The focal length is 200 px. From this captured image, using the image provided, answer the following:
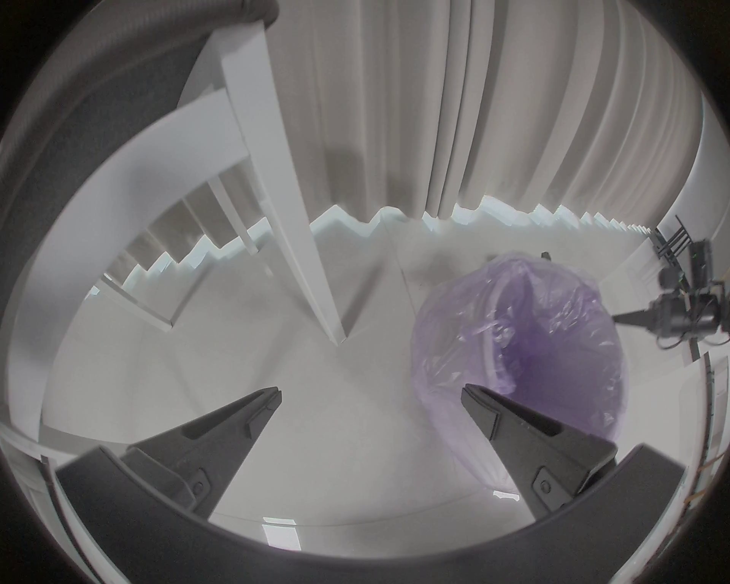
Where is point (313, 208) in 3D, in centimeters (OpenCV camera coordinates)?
(-15.0, -24.2, 52.0)

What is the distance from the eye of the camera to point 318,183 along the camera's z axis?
0.479 meters

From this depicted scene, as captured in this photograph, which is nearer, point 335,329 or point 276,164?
point 276,164

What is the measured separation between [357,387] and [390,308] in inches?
7.02

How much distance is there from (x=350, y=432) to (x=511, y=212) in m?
0.848

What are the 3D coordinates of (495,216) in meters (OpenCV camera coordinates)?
(0.469, -0.278, 0.602)

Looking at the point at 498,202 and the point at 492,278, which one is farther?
the point at 498,202

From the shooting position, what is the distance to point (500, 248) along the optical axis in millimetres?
521

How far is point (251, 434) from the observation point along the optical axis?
64mm

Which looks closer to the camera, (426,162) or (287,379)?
(287,379)

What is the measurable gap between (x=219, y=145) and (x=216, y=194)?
1.297ft

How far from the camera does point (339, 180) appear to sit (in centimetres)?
46.6

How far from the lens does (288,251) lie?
0.516 feet

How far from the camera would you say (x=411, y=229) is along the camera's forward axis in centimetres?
55.8

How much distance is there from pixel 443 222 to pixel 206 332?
0.740m

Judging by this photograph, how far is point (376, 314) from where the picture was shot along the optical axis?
423 millimetres

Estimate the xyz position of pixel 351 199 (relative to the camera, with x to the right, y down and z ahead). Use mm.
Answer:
(-39, -252, 495)

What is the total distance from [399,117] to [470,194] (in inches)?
12.55

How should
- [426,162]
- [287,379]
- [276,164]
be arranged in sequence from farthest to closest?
[426,162] → [287,379] → [276,164]

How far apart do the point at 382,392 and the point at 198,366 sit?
0.426 m

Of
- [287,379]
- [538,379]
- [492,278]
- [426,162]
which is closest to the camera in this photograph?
[492,278]

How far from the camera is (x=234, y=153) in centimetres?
7.7

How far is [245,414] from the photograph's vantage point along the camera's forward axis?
62mm
